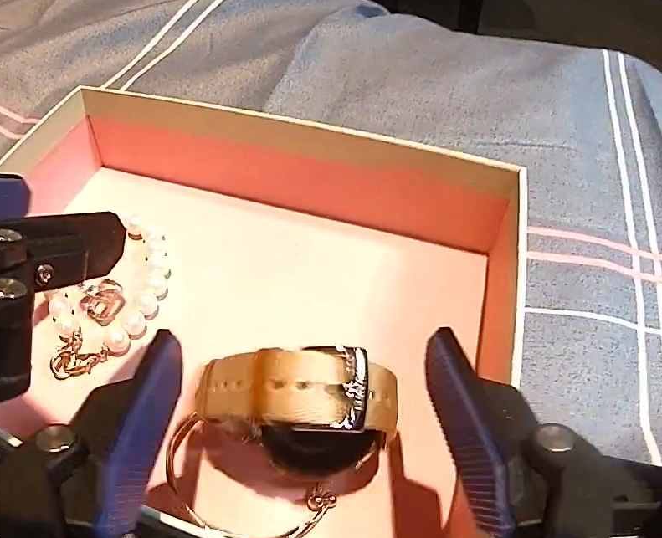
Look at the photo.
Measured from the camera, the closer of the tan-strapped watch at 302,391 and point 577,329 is the tan-strapped watch at 302,391.
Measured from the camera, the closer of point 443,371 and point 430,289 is point 443,371.
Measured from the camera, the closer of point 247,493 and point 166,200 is point 247,493.
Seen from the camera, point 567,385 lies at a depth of 17.5 centimeters.
